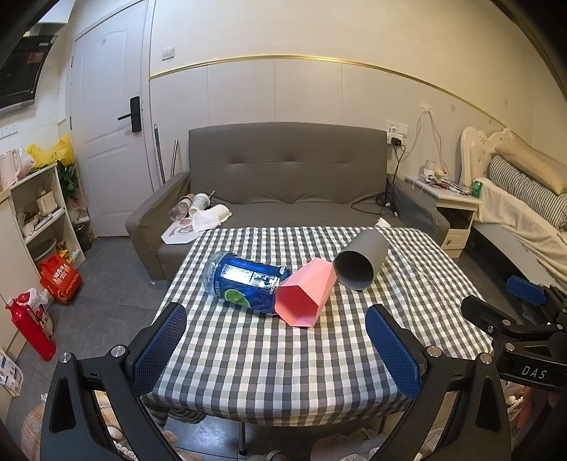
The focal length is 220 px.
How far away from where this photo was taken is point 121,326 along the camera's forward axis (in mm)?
821

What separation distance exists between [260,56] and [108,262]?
1.698 m

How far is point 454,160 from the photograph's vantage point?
1170mm

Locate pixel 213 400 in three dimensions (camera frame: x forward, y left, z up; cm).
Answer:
(18.3, 6.7, -17.0)

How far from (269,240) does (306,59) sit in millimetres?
1173

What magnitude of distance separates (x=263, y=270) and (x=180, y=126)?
1.285m

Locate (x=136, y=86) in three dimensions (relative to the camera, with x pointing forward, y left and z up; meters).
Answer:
(0.945, 0.931, 1.040)

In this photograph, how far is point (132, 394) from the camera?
0.043 metres

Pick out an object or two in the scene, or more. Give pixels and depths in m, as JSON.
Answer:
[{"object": "checked bench", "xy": [283, 361], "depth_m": 0.232}]

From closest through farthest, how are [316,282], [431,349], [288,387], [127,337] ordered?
[431,349] < [288,387] < [316,282] < [127,337]

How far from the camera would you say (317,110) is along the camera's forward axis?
1098mm

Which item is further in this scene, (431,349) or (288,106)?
(288,106)

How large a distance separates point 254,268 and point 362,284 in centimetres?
18.2

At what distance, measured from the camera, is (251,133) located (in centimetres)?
108.9

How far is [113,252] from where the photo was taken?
135.4 centimetres

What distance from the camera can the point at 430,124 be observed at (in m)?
1.063

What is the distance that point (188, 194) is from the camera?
45.33 inches

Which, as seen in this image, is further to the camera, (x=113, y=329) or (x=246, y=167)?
(x=246, y=167)
